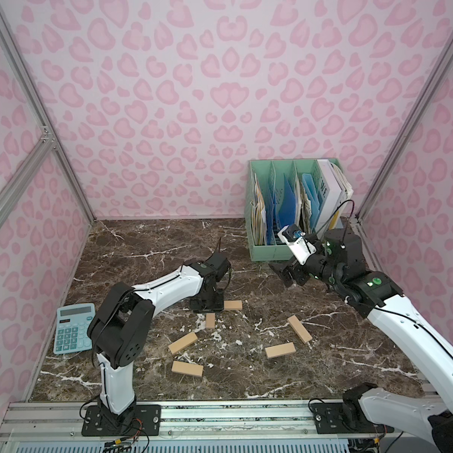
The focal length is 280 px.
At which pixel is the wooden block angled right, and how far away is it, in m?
(303, 332), 0.892 m
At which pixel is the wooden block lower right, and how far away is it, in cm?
(286, 348), 86.9 cm
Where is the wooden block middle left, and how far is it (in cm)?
(179, 344), 87.9 cm
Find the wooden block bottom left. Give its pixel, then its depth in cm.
(185, 367), 83.0 cm
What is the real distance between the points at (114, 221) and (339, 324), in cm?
97.0
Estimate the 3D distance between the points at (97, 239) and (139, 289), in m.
0.720
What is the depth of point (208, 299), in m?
0.780
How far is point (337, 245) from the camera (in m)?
0.556
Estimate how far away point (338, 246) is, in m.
0.558
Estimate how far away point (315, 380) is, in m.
0.817
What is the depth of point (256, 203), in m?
0.913
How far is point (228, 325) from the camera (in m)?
0.924
